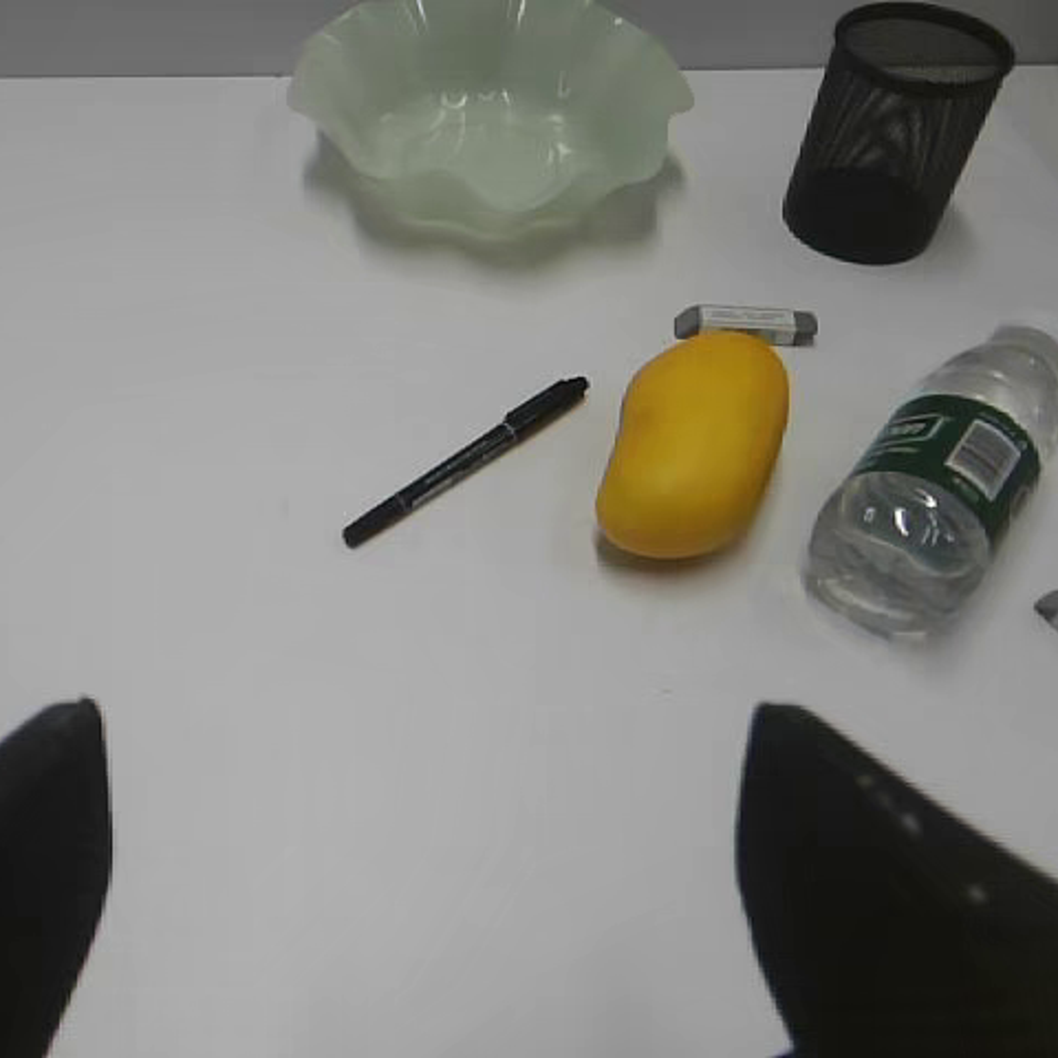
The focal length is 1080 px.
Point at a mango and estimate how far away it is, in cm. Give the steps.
Position in the image: (695, 444)
Opposite edges: (620, 426), (775, 468)
Size in the image = sqrt((775 - 620)^2 + (468 - 426)^2) = 161 px
True size ≈ 6.2 cm
Distance from the camera = focal length * true size / size in the image = 1080 * 6.2 / 161 = 41.6 cm
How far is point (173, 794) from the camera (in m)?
0.373
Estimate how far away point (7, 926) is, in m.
0.095
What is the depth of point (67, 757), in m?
0.106
